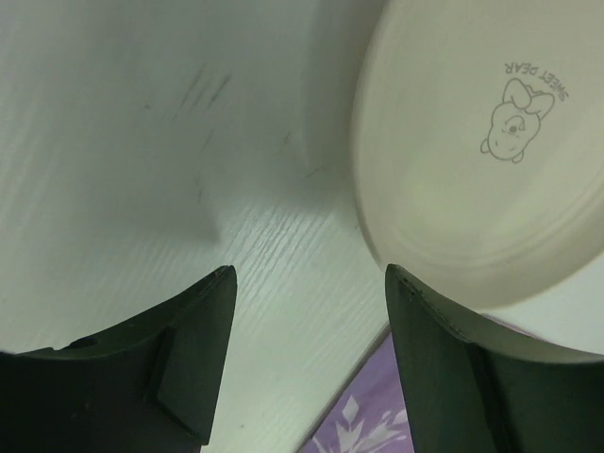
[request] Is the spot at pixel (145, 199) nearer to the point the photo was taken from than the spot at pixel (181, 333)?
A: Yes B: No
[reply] B
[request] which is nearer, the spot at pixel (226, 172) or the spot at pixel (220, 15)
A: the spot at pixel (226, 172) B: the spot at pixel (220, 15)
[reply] B
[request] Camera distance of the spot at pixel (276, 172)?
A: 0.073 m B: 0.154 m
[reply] B
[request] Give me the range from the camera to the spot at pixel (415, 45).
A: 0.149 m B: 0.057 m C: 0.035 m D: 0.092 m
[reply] A
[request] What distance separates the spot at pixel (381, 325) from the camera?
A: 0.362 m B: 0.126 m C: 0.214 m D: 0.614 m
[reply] C
